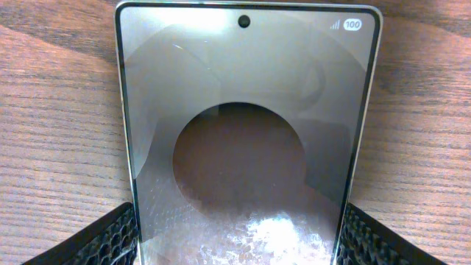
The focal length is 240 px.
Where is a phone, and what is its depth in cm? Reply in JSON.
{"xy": [246, 73], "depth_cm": 7.2}
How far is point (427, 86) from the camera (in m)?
0.082
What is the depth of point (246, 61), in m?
0.072
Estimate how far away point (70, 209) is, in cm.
10.1
